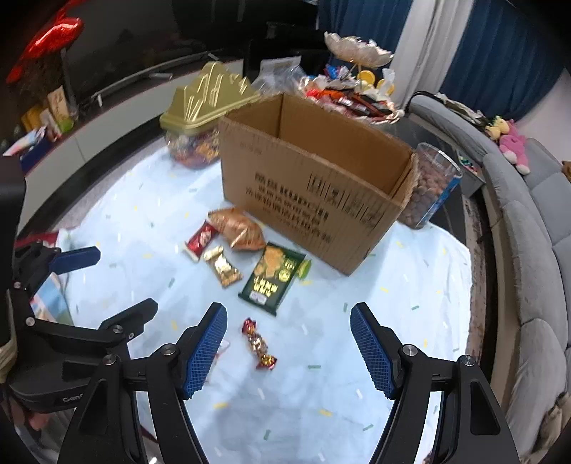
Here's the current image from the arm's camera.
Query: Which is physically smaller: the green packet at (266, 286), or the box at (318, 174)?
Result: The green packet.
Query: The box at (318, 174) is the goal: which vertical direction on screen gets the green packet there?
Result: Up.
